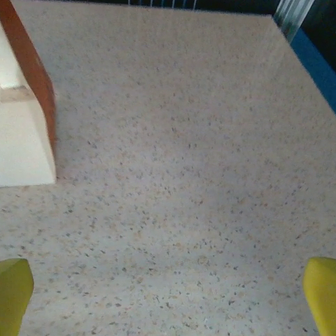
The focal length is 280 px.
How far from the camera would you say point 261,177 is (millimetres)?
Approx. 271 mm.
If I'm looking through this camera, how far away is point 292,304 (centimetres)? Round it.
Approx. 21 cm.
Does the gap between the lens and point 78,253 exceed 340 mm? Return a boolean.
False
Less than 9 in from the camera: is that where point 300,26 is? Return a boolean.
False
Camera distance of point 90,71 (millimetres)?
Approx. 325 mm.
